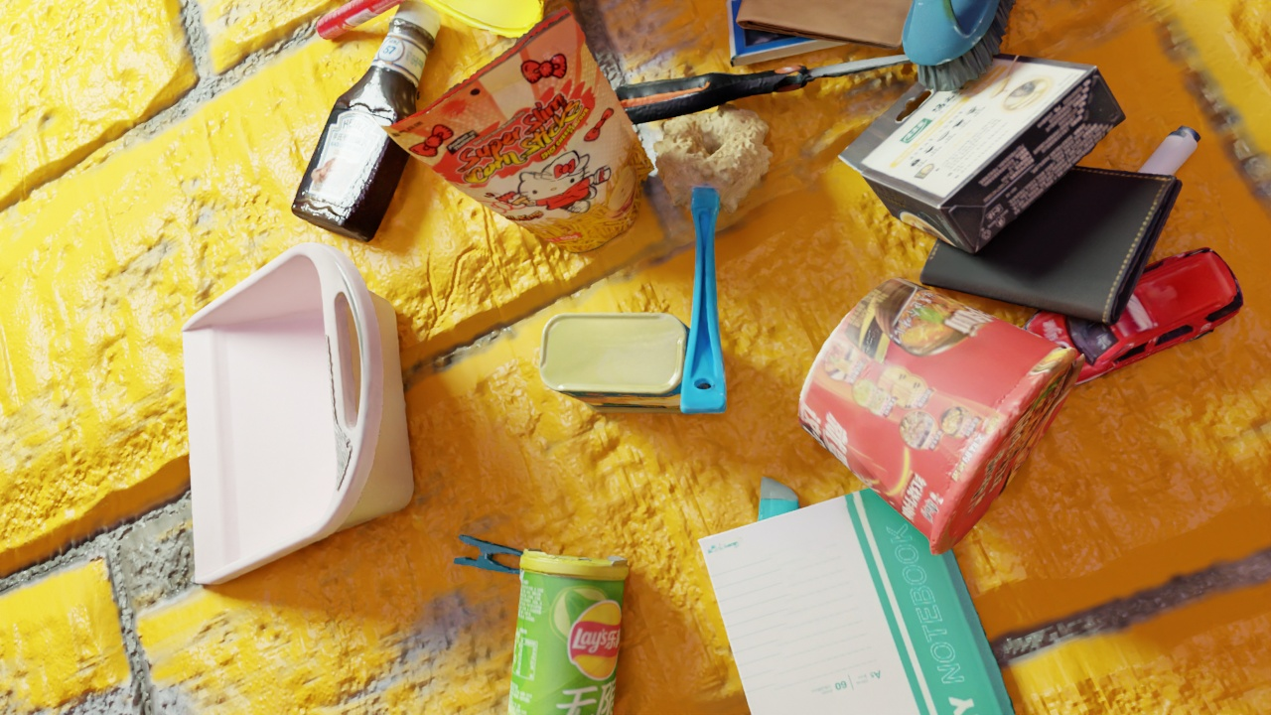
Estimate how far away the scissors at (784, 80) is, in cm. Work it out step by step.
Edges: (621, 106), (909, 61)
Real size across the line of sight: about 20.2 cm
Size in the image = sqrt((909 - 621)^2 + (106 - 61)^2) = 291 px
Focal length: about 910 px
Distance = focal length * real size / size in the image = 910 * 20.2 / 291 = 63.2 cm
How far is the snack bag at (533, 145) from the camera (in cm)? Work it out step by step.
Edges: (480, 69), (602, 245)
Real size across the line of sight: about 13.7 cm
Size in the image = sqrt((602 - 480)^2 + (245 - 69)^2) = 214 px
Distance = focal length * real size / size in the image = 910 * 13.7 / 214 = 58.3 cm
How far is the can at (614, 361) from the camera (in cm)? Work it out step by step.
Edges: (539, 361), (684, 361)
Real size across the line of sight: about 9.6 cm
Size in the image = 684 - 539 = 145 px
Distance = focal length * real size / size in the image = 910 * 9.6 / 145 = 60.2 cm
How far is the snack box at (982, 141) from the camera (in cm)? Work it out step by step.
Edges: (911, 225), (1088, 65)
Real size across the line of sight: about 14.7 cm
Size in the image = sqrt((1088 - 911)^2 + (225 - 65)^2) = 239 px
Distance = focal length * real size / size in the image = 910 * 14.7 / 239 = 56.0 cm
